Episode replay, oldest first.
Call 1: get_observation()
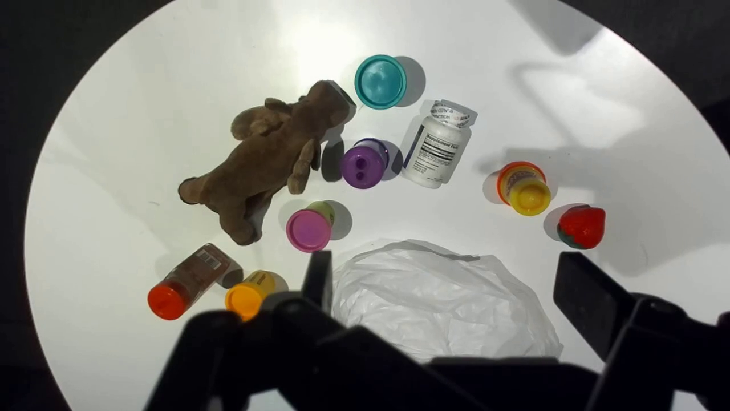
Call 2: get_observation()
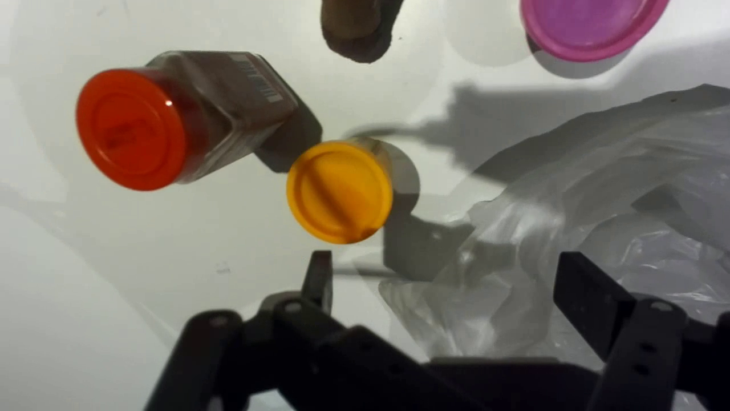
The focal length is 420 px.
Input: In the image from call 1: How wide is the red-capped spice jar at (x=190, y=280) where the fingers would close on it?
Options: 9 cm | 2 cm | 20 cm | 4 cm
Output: 4 cm
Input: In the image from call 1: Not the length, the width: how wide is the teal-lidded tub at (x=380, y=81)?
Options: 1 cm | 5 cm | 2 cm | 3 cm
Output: 5 cm
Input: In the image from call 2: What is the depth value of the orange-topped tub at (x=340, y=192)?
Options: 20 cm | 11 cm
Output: 20 cm
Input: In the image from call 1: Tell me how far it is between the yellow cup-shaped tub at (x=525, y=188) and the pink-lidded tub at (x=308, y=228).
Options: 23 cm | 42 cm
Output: 23 cm
